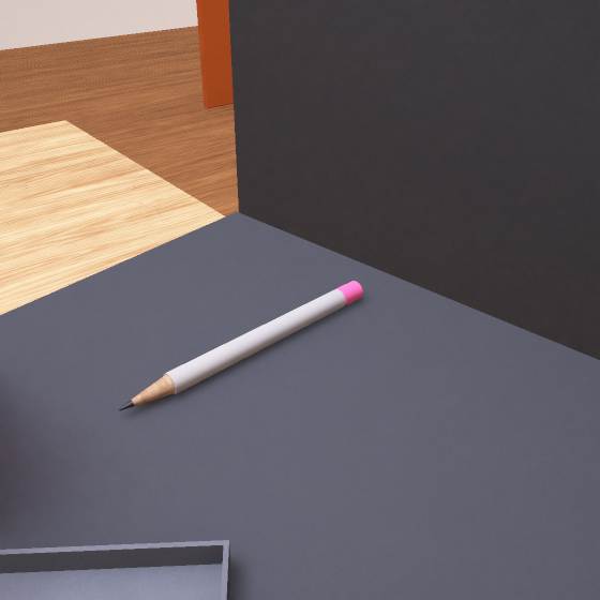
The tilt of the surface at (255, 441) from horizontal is 0 degrees.
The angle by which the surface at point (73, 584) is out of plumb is 90 degrees.
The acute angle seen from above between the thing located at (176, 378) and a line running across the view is 42 degrees.
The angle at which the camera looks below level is 33 degrees.
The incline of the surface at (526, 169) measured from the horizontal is 90 degrees.
